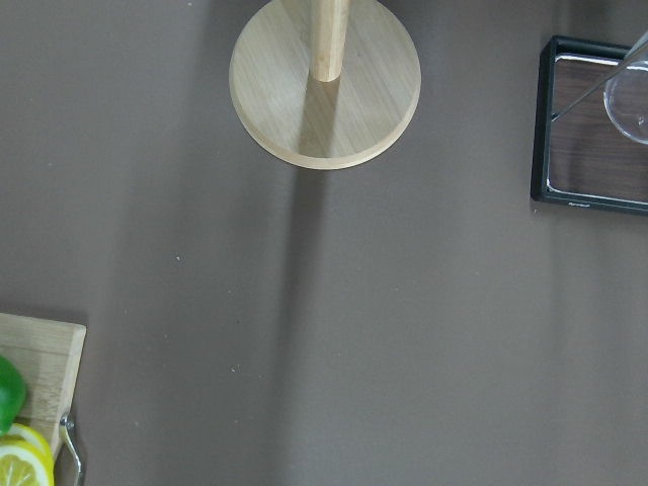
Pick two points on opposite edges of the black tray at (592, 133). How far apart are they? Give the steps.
True size ≈ 13.7 cm
Opposite edges: (588, 207), (600, 43)
Apparent size = √((600 − 588)² + (207 − 43)²) = 164 px
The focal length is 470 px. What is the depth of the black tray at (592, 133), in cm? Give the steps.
Distance from the camera = focal length × true size / apparent size = 470 × 13.7 / 164 = 39.3 cm
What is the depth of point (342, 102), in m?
0.363
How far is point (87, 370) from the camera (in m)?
0.337
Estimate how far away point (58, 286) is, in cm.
34.6
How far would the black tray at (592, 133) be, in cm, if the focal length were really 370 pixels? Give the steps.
Distance from the camera = focal length × true size / apparent size = 370 × 13.7 / 164 = 30.9 cm
